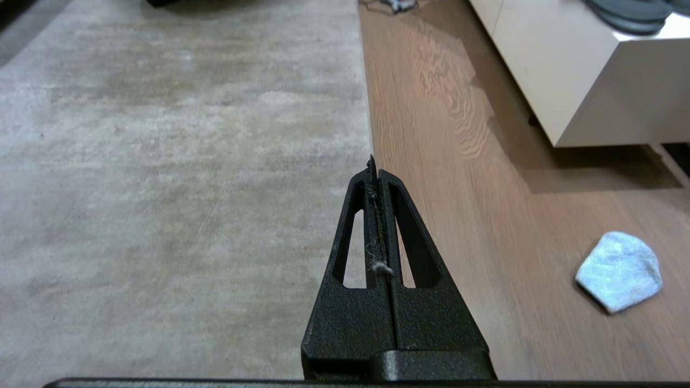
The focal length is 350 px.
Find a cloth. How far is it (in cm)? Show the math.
Pixel: (620, 271)
Opposite edges: (596, 300), (647, 245)
Apparent size = sqrt((647 - 596)**2 + (300 - 245)**2) = 75 px
True size ~ 17.0 cm
Depth = focal length * true size / apparent size = 350 * 17.0 / 75 = 79.3 cm
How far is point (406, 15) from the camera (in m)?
1.571
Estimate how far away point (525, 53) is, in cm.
100.8
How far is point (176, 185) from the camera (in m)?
0.974
